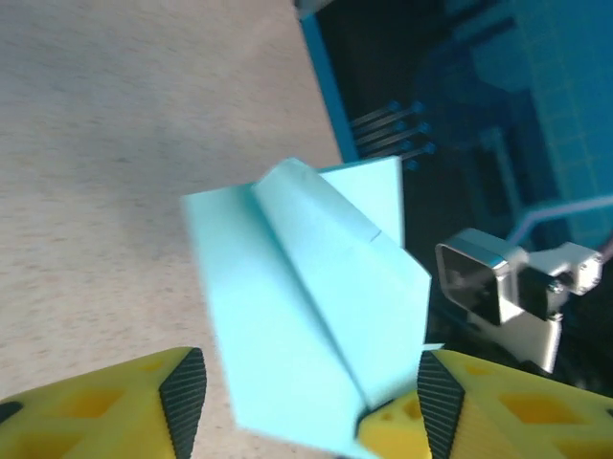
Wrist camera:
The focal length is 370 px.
Tell me the along-axis distance from the gripper's tips to the paper at pixel <294, 391>.
A: 9.7 centimetres
B: 4.8 centimetres
C: 2.4 centimetres
D: 19.8 centimetres
B

tell me up or down in the wrist image to point at the paper at pixel <294, 391>
A: up
B: down
B

How much do the fingers need to go left or right to get in line with the paper at pixel <294, 391>?
0.8 centimetres to the left

